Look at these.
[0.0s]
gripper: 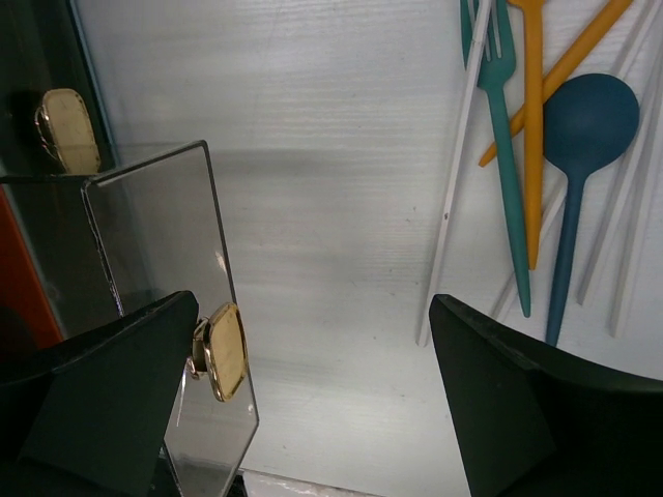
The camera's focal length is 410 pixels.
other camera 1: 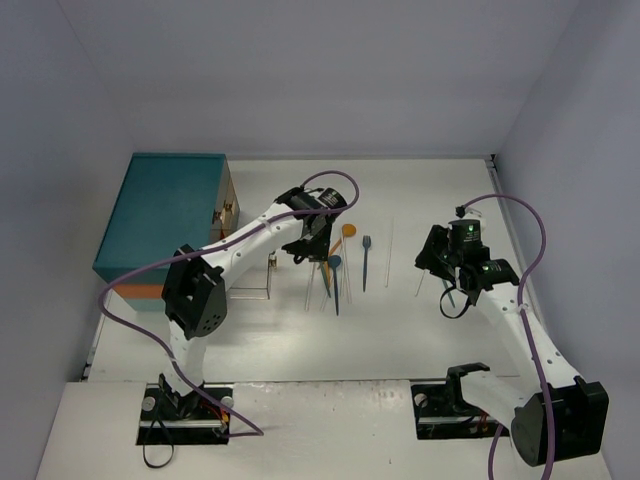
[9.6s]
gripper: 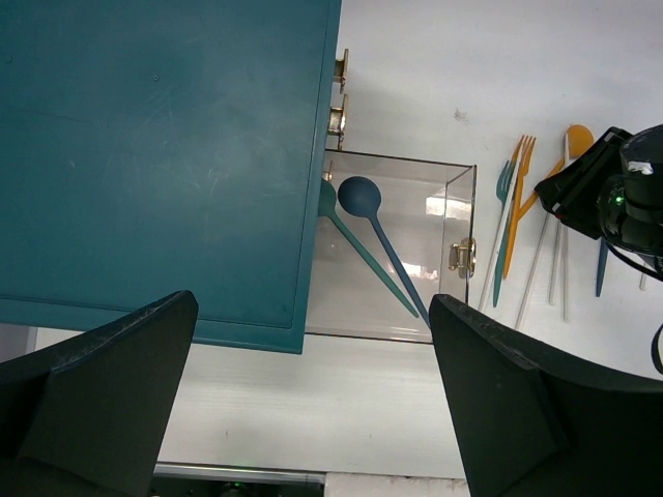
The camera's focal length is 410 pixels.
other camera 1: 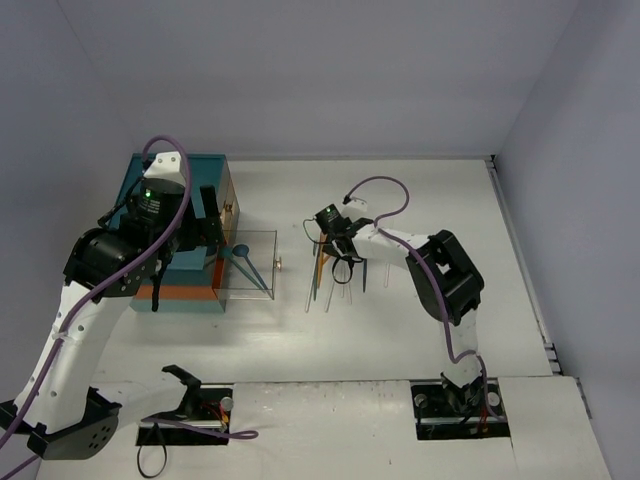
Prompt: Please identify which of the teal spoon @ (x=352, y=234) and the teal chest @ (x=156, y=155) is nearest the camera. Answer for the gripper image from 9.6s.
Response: teal chest

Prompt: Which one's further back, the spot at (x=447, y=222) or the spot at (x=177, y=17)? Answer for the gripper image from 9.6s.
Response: spot at (x=447, y=222)

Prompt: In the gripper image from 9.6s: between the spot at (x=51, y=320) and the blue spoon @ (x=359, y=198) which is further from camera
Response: blue spoon @ (x=359, y=198)

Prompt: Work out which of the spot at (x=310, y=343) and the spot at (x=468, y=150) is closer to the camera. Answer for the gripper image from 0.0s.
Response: spot at (x=468, y=150)

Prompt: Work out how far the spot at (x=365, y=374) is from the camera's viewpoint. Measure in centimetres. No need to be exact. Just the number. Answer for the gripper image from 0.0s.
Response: 30

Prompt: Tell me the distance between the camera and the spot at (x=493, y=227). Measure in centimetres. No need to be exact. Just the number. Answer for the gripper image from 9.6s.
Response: 50

